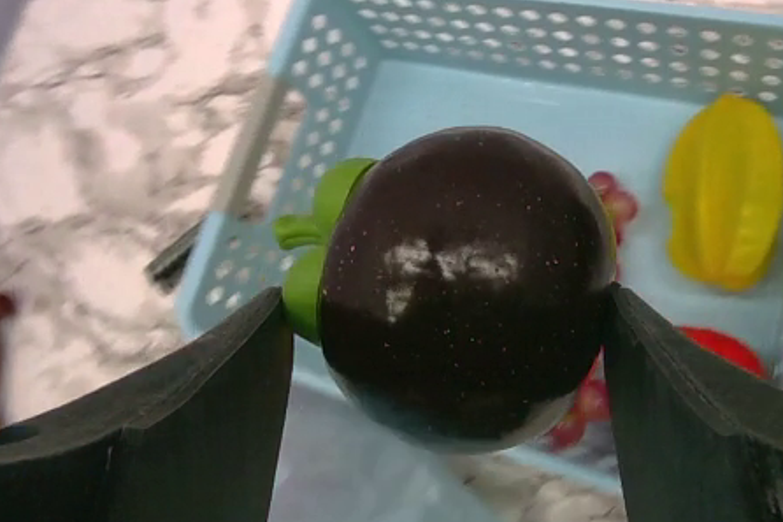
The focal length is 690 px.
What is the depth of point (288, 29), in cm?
37.7
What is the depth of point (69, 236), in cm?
49.7
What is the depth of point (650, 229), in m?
0.369
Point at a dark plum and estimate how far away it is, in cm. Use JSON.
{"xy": [464, 255], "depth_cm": 12.6}
